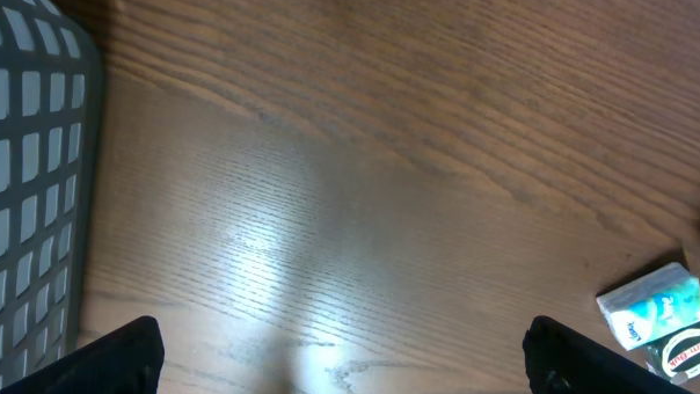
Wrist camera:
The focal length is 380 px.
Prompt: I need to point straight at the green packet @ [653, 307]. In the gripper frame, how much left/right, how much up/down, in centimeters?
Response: Go 27.5 centimeters to the right and 15.1 centimeters down.

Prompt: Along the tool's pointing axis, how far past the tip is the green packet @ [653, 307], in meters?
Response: Looks like 0.183 meters.

